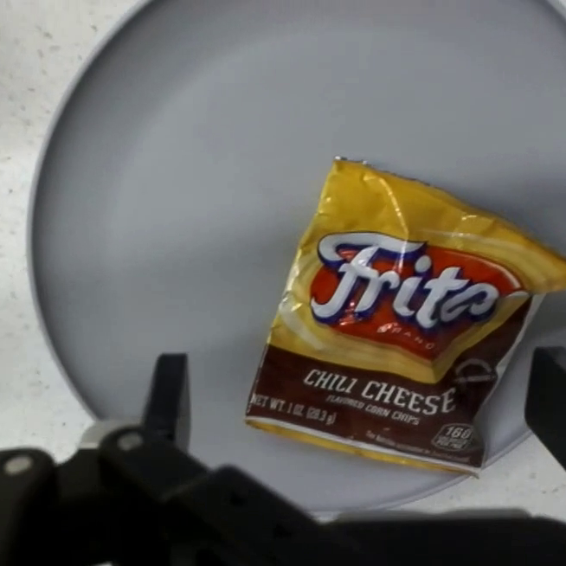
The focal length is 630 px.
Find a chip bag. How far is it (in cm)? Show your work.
Location: (389, 319)
Edge pixels: (371, 458), (468, 205)
Span in pixels = √((468 - 371)² + (458 - 205)²) = 271 px
Physical span ≈ 13.0 cm
Depth = focal length × physical span / span in pixels = 630 × 13.0 / 271 = 30.2 cm
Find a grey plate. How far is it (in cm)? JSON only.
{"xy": [165, 216], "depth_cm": 28.0}
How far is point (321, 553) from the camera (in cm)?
7.9
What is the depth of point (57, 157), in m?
0.259
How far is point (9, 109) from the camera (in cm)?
26.5
